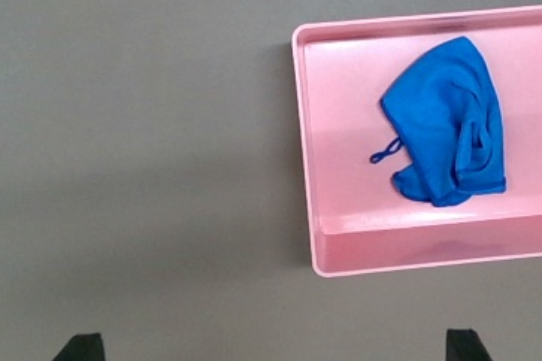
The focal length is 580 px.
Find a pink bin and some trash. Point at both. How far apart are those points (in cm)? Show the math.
Pink bin: pixel (460, 252), depth ~ 58.7 cm
Trash: pixel (445, 137), depth ~ 61.9 cm
Gap in the image plane ~ 11.7 cm
Depth gap = 61.9 - 58.7 = 3.2 cm
Straight-line distance = sqrt(gap in the image plane**2 + depth gap**2) = sqrt(11.7**2 + 3.2**2) = 12.1 cm
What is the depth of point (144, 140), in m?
0.64
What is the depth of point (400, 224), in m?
0.66
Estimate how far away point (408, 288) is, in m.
0.67
